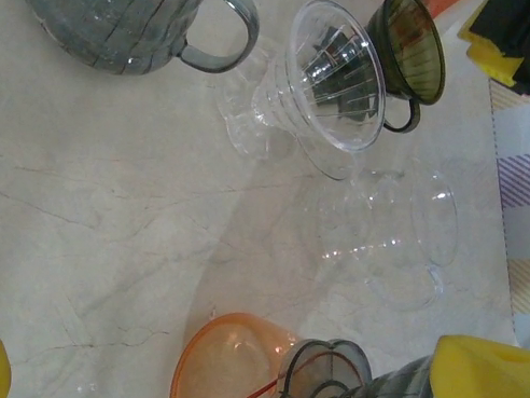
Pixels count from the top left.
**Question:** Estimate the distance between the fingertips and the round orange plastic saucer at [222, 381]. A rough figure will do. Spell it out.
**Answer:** Twenty-two centimetres.

